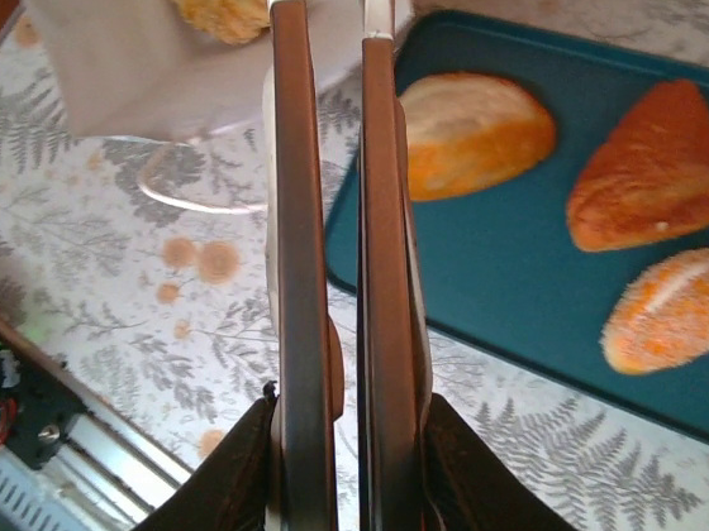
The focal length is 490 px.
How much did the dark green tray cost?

I can't tell the tray's price from the photo.

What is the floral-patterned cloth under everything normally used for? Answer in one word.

Covering

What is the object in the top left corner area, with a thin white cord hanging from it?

It looks like a pale bag with a cord handle.

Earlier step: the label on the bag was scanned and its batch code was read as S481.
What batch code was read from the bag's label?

The batch code read from the label was S481.

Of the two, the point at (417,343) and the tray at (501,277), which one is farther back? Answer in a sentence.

Comparing how far the point at (417,343) and the tray at (501,277) are from the camera, the farther is the tray at (501,277).

